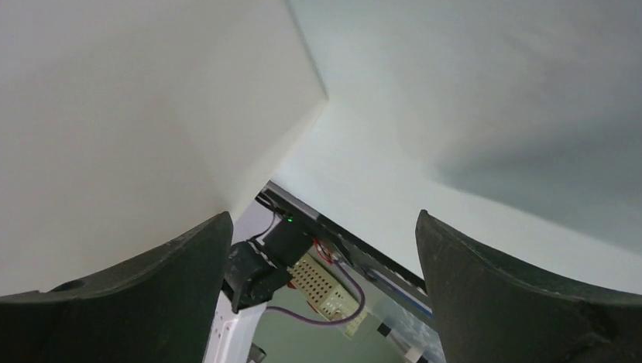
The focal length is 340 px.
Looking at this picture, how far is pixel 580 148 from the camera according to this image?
3.33 inches

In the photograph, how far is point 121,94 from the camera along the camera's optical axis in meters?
0.10

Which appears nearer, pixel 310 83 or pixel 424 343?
pixel 310 83

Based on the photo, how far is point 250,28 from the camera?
12.4 cm

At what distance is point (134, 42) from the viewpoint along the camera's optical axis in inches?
3.81

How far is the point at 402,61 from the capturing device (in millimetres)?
110

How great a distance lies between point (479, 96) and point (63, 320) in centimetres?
10.8

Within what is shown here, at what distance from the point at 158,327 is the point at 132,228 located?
4.6 centimetres

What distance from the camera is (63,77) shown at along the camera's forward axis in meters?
0.09

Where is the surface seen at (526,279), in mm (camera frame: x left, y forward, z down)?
(-48, 76, 23)

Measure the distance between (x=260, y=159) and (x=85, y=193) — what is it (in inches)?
2.71

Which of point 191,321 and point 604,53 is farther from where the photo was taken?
point 191,321

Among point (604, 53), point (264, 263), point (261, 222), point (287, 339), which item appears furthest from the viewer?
point (287, 339)

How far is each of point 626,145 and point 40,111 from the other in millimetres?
145

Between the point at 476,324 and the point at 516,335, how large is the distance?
0.76 inches

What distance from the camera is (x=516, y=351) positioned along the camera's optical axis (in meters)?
0.07

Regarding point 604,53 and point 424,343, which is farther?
point 424,343

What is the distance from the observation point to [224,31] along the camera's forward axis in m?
0.12

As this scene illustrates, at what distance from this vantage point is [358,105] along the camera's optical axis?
15.1 cm

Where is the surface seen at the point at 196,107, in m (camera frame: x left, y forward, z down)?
(0.044, 0.119, -0.026)

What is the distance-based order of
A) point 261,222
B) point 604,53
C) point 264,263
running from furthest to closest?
point 261,222
point 264,263
point 604,53

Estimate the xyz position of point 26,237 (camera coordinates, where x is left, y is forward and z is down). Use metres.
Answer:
(0.084, 0.096, 0.016)

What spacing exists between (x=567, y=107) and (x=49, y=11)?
127 millimetres
